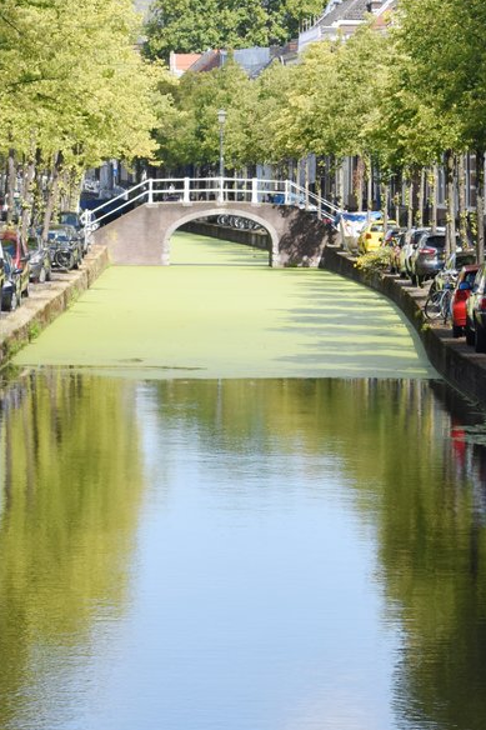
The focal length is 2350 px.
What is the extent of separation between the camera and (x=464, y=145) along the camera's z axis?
158 ft

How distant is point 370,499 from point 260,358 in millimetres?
20068

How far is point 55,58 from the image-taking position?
155 feet

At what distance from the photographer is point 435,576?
1596cm

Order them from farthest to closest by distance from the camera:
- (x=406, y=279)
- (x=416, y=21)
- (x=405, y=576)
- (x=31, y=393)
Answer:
1. (x=406, y=279)
2. (x=416, y=21)
3. (x=31, y=393)
4. (x=405, y=576)

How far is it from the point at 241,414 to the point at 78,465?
6.75 metres

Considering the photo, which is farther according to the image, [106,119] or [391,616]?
[106,119]

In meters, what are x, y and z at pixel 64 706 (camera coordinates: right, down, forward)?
(-0.85, 1.63, 11.29)

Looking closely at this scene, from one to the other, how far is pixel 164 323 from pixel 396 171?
20.6 m

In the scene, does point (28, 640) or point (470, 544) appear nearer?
point (28, 640)

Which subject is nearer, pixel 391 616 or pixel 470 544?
pixel 391 616

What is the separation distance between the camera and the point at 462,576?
1599cm

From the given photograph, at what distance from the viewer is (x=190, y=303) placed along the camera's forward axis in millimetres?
60395

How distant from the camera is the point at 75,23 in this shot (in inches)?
2275

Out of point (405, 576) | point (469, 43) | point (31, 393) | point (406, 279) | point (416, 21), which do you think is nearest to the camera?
point (405, 576)

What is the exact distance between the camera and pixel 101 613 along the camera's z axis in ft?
46.5

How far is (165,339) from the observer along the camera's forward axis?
149ft

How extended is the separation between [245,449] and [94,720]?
14.3 metres

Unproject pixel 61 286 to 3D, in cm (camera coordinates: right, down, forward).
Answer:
(-450, -194, 5837)

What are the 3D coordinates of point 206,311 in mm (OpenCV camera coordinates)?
(-866, -1270, 56149)

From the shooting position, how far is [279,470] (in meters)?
23.2

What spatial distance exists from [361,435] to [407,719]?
631 inches

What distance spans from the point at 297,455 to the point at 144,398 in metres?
7.47
